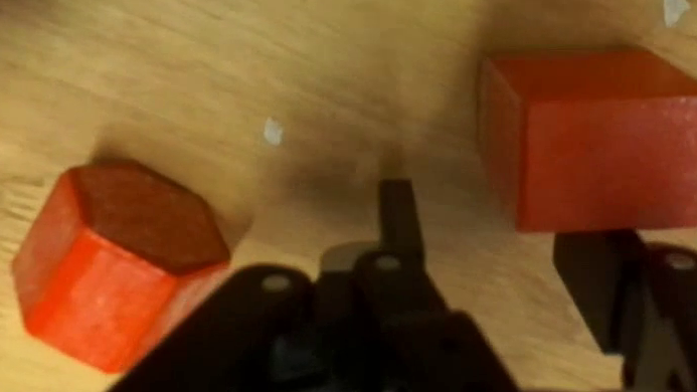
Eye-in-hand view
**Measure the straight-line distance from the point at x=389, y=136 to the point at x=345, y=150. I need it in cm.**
1.1cm

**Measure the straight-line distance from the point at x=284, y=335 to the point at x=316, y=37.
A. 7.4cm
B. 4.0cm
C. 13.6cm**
A. 7.4cm

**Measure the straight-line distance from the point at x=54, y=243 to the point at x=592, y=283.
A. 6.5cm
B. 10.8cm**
B. 10.8cm

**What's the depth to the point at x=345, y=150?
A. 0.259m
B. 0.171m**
B. 0.171m

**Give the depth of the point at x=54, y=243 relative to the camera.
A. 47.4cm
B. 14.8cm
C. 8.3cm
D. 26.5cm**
B. 14.8cm

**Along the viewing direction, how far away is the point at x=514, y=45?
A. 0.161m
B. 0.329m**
A. 0.161m

